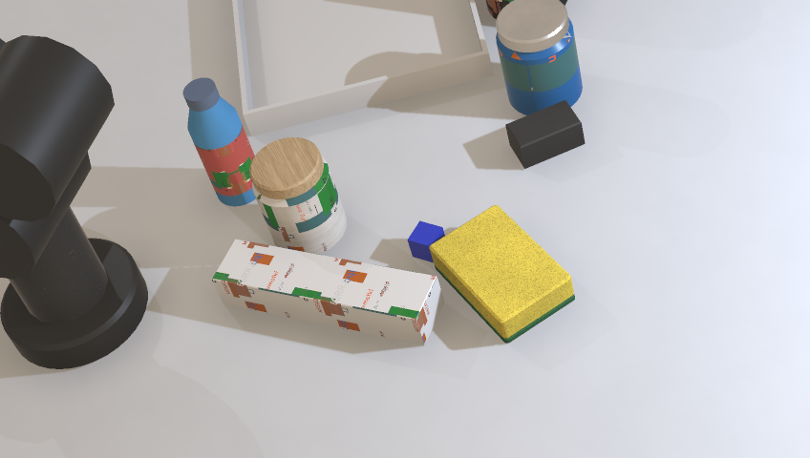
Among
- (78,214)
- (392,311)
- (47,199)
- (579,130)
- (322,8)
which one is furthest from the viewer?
(322,8)

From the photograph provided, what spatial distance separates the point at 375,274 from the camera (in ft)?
4.176

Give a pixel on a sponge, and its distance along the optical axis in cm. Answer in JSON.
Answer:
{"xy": [502, 273], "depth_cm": 125.2}

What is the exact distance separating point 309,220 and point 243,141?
11.5cm

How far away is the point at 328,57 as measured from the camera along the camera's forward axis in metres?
1.524

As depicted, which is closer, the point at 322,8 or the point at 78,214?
the point at 78,214

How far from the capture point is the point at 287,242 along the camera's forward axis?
133.4cm

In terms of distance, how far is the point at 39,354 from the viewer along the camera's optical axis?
1308 mm

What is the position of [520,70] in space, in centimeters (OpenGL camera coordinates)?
(10.5, 14.5, -136.1)

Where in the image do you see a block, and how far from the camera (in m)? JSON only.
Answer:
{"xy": [545, 134], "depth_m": 1.350}

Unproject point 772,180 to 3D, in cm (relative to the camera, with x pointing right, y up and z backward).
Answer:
(31.9, 4.2, -129.9)

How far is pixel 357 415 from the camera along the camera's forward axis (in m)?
1.225

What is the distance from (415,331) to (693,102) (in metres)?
0.354

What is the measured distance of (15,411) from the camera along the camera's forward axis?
1303 mm

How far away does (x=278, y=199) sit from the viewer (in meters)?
1.296

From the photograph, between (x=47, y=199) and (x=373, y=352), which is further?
(x=373, y=352)

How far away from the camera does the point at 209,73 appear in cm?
155.1

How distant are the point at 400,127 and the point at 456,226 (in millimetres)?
147

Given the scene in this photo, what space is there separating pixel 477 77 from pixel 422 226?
21.1 centimetres
